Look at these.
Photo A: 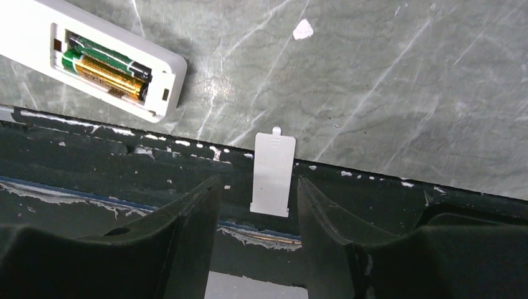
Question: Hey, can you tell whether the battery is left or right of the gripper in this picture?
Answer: Left.

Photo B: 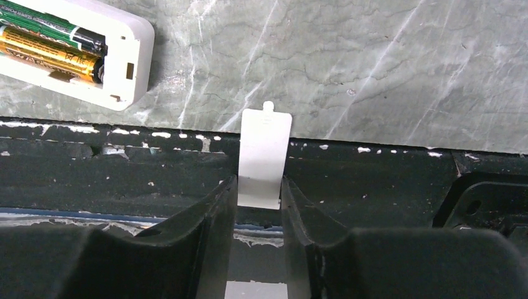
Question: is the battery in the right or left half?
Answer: Left.

